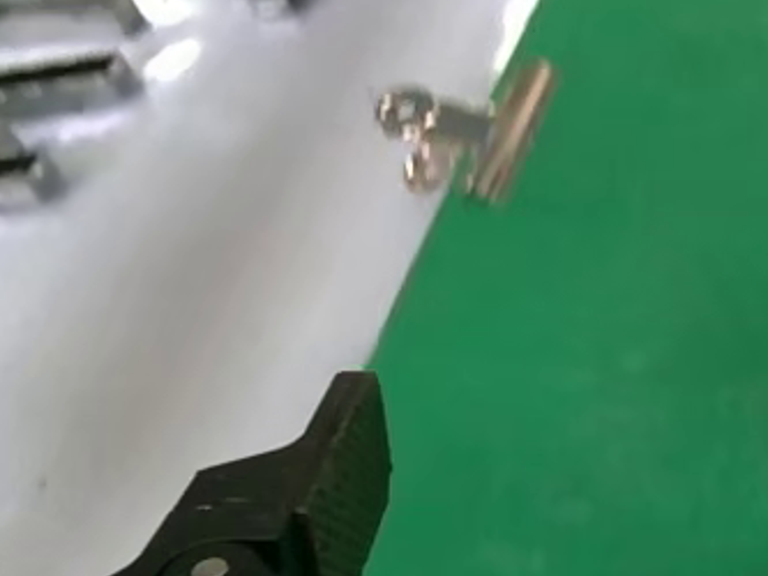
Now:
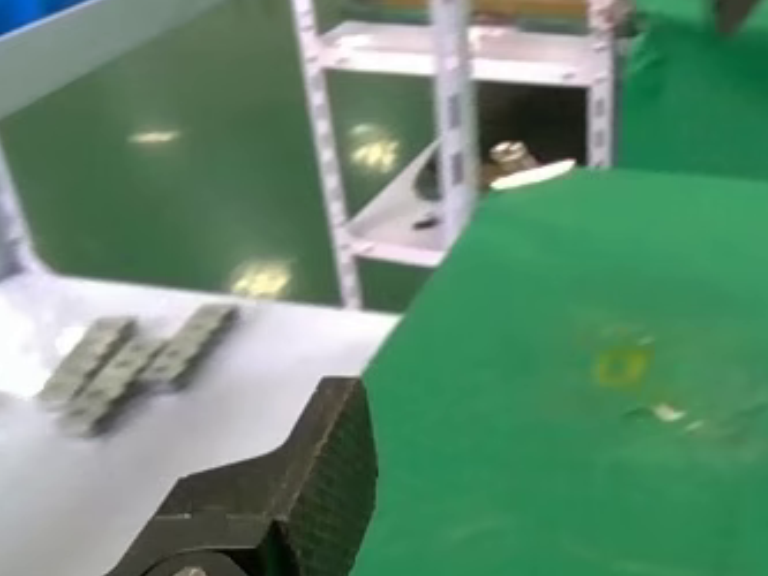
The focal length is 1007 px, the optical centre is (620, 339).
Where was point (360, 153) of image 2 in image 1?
out of view
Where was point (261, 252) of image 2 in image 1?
out of view
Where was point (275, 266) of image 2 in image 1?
out of view
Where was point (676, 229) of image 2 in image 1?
out of view
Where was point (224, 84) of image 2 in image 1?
out of view
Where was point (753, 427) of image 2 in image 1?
out of view
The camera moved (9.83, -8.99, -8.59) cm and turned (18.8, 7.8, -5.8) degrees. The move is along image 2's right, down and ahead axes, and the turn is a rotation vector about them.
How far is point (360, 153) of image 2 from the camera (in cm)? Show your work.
Match in image 1: out of view, so can't triangulate
Depth by eye ≈ 272.6 cm
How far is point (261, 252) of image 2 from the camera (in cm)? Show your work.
Match in image 1: out of view, so can't triangulate
Depth by eye ≈ 231.5 cm
